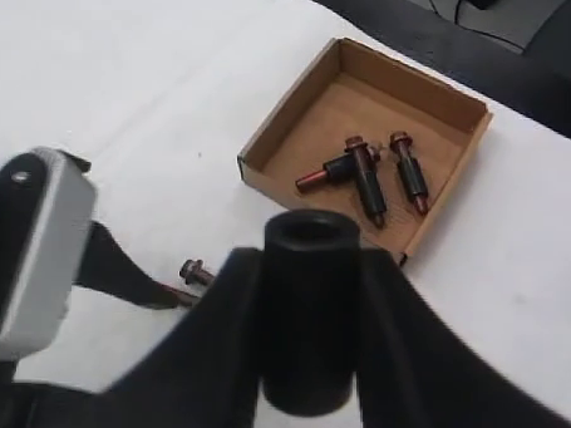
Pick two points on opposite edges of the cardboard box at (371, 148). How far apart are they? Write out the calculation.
Physical size ≈ 15.5 cm
Edge pixels: (278, 102), (452, 189)
Size in the image = √((452 - 278)² + (189 - 102)²) = 195 px
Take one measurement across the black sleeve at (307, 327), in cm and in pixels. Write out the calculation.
Physical size ≈ 3.6 cm
Edge pixels: (305, 416), (310, 210)
Size in the image = √((310 - 305)² + (416 - 210)²) = 206 px
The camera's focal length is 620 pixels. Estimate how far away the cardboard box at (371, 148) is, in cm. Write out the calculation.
Depth = focal length × physical size / size in the image = 620 × 15.5 / 195 = 49.3 cm
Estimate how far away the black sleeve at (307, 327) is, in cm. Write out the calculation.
Depth = focal length × physical size / size in the image = 620 × 3.6 / 206 = 10.8 cm
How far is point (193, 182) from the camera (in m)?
0.51
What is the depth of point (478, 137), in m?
0.49
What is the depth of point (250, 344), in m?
0.09
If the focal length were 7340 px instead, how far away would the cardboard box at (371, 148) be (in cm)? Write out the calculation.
Depth = focal length × physical size / size in the image = 7340 × 15.5 / 195 = 583.4 cm
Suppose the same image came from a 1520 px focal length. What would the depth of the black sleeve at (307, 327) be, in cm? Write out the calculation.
Depth = focal length × physical size / size in the image = 1520 × 3.6 / 206 = 26.6 cm
